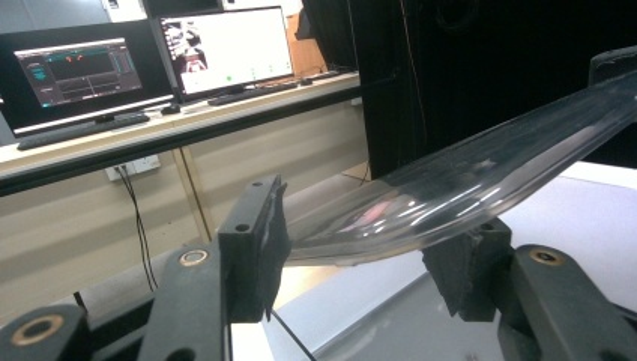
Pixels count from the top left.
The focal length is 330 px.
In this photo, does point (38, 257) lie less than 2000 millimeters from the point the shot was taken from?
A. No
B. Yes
B.
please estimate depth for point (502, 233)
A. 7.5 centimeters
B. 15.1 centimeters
A.
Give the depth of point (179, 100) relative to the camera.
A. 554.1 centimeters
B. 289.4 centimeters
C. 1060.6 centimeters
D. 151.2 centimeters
D.
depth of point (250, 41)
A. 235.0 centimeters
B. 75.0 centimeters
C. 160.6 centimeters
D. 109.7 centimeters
C.
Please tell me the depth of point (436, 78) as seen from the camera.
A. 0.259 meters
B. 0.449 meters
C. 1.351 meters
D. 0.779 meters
C.
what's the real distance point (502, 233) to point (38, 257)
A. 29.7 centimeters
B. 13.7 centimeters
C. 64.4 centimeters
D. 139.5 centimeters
D.
